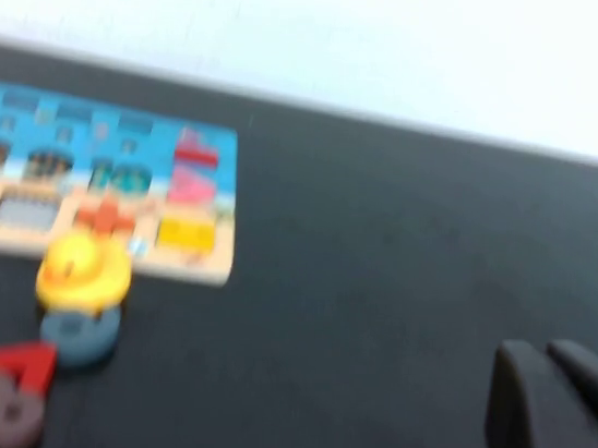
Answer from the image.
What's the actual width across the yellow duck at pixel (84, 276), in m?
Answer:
0.045 m
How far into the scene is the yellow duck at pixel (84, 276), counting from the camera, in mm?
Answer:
329 mm
